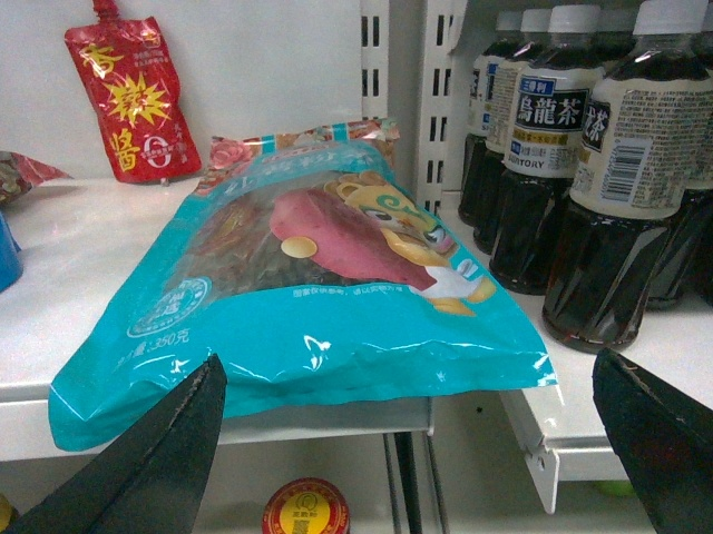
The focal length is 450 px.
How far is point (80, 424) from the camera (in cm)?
18.0
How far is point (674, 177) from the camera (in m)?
0.246
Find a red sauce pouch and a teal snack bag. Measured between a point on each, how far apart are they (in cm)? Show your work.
Red sauce pouch: at (124, 100), depth ≈ 44.9 cm
Teal snack bag: at (301, 300), depth ≈ 20.7 cm
Gap in the image plane ≈ 28.7 cm
Depth gap = 44.9 − 20.7 = 24.2 cm
Total distance = √(gap in the image plane² + depth gap²) = √(28.7² + 24.2²) = 37.5 cm
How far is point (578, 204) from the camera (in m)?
0.277
